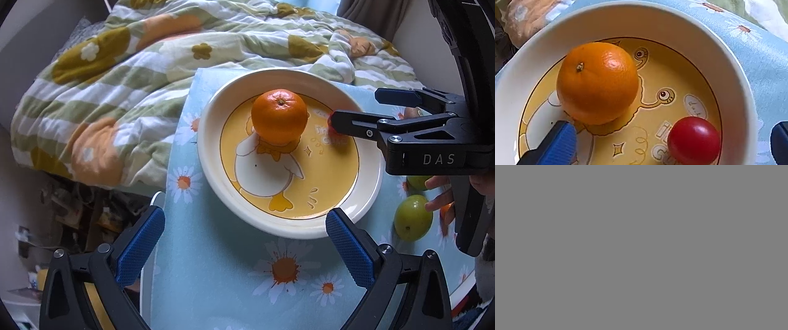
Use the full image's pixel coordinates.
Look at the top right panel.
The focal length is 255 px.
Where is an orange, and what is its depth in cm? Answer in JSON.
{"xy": [598, 82], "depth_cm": 15.0}
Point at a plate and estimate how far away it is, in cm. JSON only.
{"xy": [747, 103], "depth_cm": 14.8}
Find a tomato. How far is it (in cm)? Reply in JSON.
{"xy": [694, 143], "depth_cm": 14.3}
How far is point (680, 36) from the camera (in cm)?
19.6
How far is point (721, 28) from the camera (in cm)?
22.6
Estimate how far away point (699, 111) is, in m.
0.18
